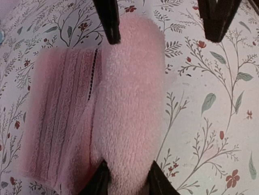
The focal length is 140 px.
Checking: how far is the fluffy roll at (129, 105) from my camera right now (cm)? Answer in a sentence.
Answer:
I'd say 8.6 cm.
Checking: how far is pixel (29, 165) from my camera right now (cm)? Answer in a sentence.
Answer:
I'd say 11.8 cm.
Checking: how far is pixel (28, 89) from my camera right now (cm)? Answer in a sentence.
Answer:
I'd say 15.4 cm.
